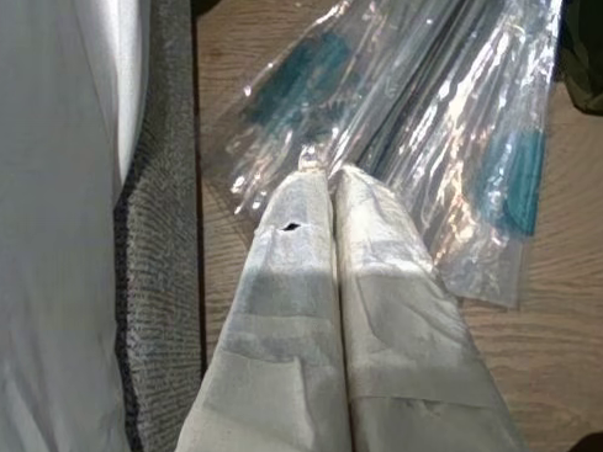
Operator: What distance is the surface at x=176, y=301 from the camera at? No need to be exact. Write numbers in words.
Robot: four hundred sixty-one millimetres
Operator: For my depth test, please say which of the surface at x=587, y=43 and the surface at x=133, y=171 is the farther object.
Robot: the surface at x=587, y=43
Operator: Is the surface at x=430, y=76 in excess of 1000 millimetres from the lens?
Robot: no
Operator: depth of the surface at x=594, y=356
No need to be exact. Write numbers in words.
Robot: six hundred eighty-two millimetres
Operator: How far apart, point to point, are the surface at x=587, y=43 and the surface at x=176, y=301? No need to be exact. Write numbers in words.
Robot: four hundred five millimetres
